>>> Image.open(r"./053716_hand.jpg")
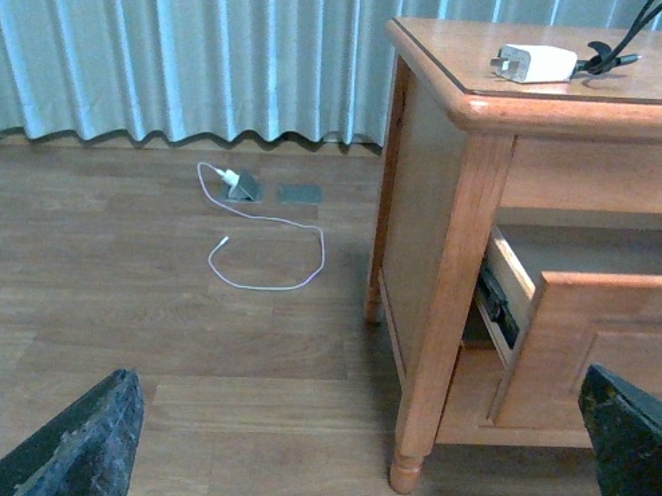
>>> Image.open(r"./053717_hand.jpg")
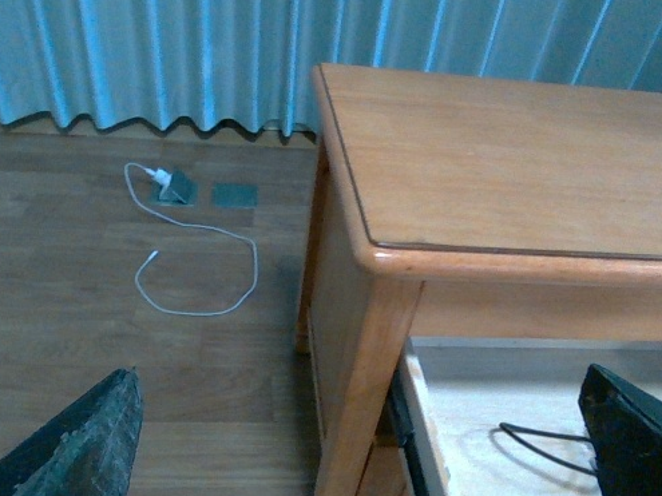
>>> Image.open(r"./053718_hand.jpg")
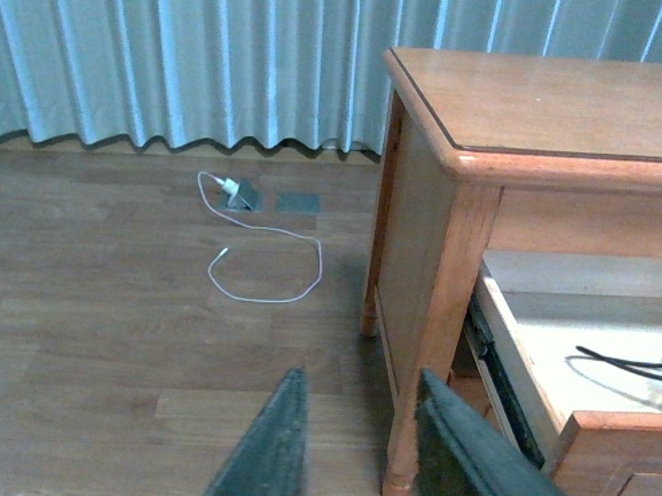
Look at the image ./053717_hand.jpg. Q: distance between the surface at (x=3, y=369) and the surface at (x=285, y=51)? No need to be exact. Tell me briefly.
Estimated: 112 centimeters.
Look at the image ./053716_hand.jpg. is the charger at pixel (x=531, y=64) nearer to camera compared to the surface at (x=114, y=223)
Yes
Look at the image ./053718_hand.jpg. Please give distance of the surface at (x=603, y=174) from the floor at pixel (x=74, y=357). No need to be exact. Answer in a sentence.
My estimate is 85 centimeters.
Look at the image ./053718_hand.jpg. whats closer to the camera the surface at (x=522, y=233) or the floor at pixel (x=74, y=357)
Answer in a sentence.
The nearer one is the surface at (x=522, y=233).
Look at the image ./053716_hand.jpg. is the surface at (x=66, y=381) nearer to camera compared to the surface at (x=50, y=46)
Yes
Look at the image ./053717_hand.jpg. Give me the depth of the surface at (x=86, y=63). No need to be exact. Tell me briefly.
Roughly 147 centimeters from the viewpoint.
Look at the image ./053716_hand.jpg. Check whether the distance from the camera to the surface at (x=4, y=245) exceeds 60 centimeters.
Yes
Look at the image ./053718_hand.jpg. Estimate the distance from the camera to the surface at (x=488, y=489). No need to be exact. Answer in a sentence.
I'd estimate 7 centimeters.
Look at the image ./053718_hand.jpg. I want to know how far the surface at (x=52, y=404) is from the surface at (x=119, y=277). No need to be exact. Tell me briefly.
Approximately 36 centimeters.
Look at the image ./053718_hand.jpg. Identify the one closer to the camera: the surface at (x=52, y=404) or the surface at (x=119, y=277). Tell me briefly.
The surface at (x=52, y=404), I think.
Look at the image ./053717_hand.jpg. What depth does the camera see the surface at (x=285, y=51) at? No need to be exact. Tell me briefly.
156 centimeters from the camera.
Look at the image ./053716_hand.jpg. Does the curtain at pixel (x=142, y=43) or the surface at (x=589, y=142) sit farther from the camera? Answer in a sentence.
The curtain at pixel (x=142, y=43) is deeper.
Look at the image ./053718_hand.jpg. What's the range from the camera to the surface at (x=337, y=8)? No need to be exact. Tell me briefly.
158 centimeters or so.
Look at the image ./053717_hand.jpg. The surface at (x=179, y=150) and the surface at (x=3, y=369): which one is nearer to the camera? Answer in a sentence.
The surface at (x=3, y=369) is closer to the camera.
